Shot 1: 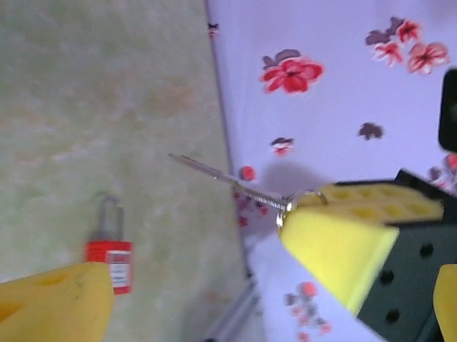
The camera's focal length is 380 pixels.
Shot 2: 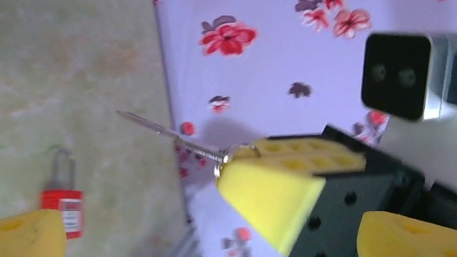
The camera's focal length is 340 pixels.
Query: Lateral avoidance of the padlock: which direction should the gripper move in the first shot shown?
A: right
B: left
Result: A
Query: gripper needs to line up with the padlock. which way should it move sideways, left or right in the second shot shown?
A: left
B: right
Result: A
